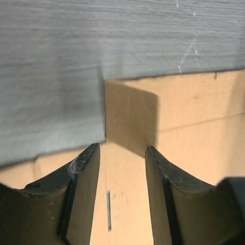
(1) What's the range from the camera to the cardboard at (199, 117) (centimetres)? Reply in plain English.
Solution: Somewhere near 23.4cm.
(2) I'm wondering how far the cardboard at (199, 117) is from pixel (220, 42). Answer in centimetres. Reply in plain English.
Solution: Around 8.3cm.
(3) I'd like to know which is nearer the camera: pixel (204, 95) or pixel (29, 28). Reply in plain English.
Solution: Closer: pixel (29, 28)
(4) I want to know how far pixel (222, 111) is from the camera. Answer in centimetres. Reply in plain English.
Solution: Roughly 24.6cm.
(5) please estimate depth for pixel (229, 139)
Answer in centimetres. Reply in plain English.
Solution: About 27.5cm from the camera.
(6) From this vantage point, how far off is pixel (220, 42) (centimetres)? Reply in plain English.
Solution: Close to 20.6cm.
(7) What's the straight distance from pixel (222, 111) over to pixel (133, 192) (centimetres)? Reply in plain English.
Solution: Estimated: 14.8cm.
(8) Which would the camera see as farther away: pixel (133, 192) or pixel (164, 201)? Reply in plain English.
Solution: It would be pixel (133, 192).
